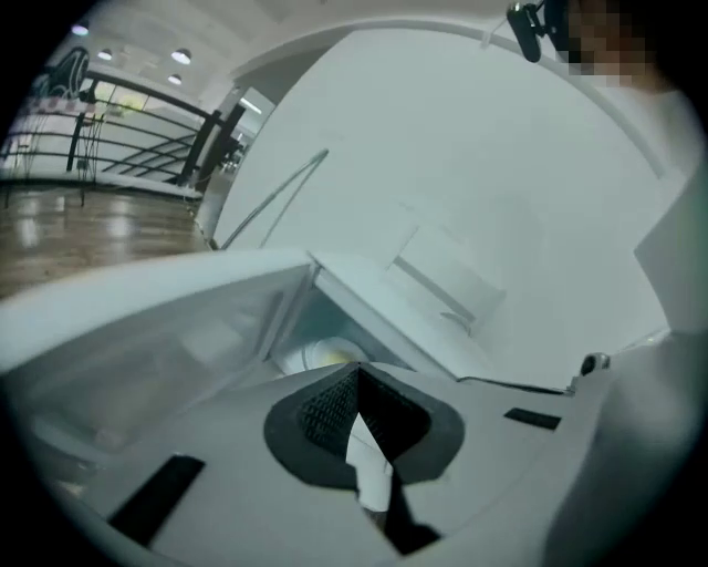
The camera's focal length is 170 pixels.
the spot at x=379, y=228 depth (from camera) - 560 mm
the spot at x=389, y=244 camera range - 549 mm
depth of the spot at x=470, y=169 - 422 mm
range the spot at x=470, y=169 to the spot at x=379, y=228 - 371 mm
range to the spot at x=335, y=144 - 604 mm
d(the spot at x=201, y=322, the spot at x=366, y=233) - 547 mm
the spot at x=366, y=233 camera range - 581 mm
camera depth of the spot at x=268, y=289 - 163 mm
